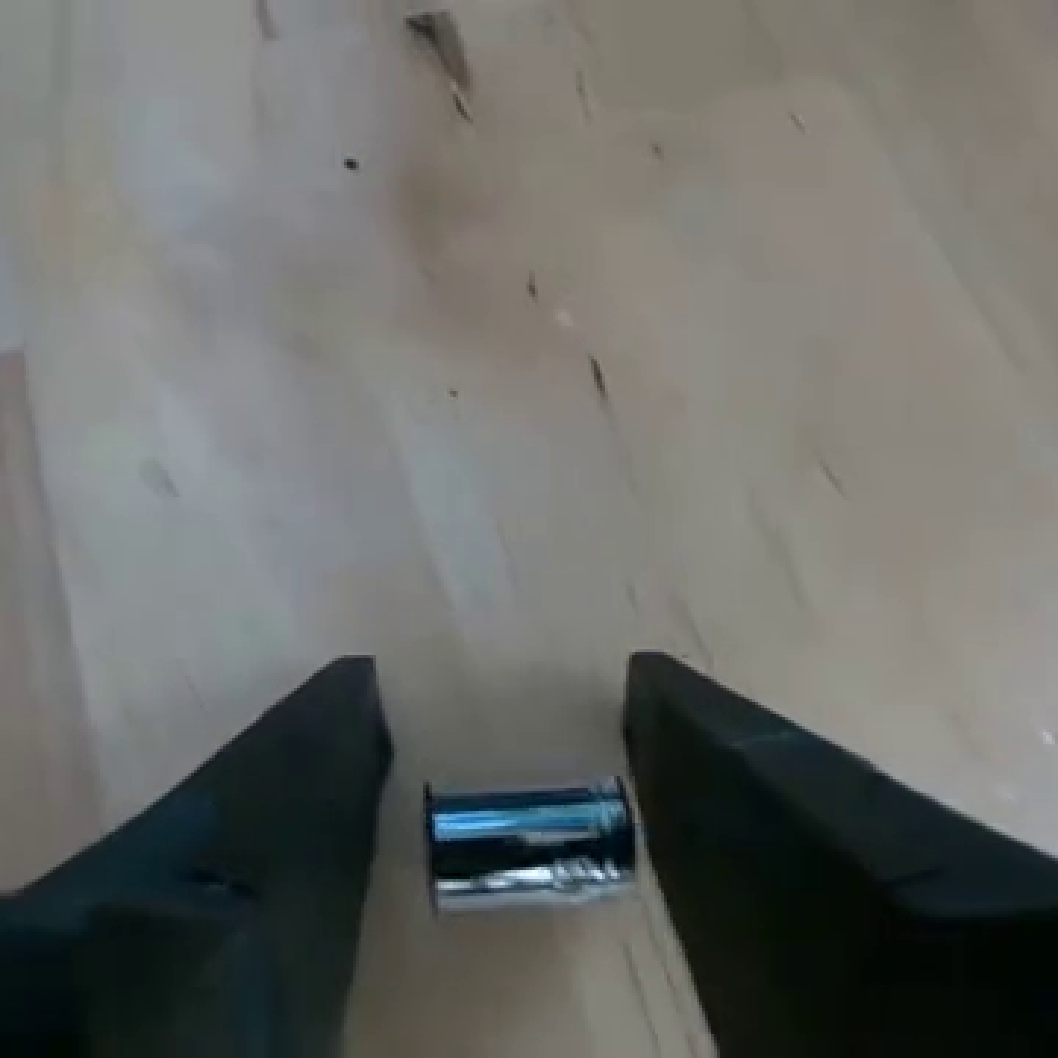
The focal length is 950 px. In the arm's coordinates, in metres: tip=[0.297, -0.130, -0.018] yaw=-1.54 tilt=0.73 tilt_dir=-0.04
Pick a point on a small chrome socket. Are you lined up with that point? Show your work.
Small chrome socket: at (524, 839)
Spot straight below the gripper: (506, 695)
Offset right in the picture ≈ 0.000 m
Offset up in the picture ≈ -0.016 m
Picture right, in the arm's axes = (cos(yaw), sin(yaw)) = (cos(-1.54), sin(-1.54)) = (0.031, -1.000)
Picture up, in the arm's axes = (-sin(yaw), cos(yaw)) = (1.000, 0.031)
Move = offset right * picture right + offset up * picture up = 0.000 * (0.031, -1.000) + (-0.016) * (1.000, 0.031) = (-0.016, 0.000) m
Target = tip + move = (0.297, -0.130) + (-0.016, 0.000) = (0.281, -0.130) m
Length of the move = sqrt((-0.016)^2 + 0.000^2) = 0.016 m
Lined up (within 0.02 m)? 0.016 < 0.02, so yes
